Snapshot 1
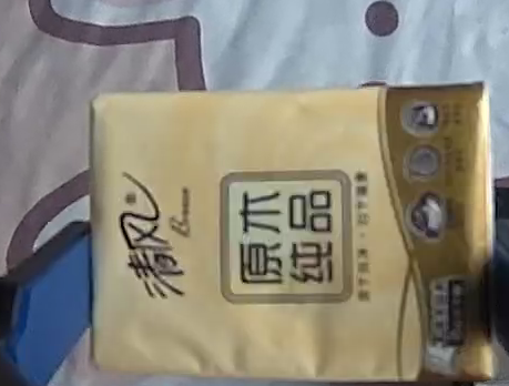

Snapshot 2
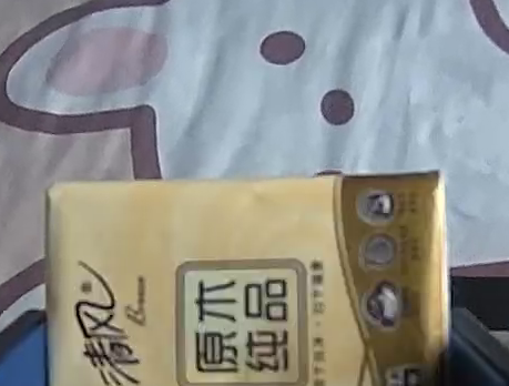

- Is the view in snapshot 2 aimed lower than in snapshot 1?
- No.
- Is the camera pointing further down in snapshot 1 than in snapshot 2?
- Yes.
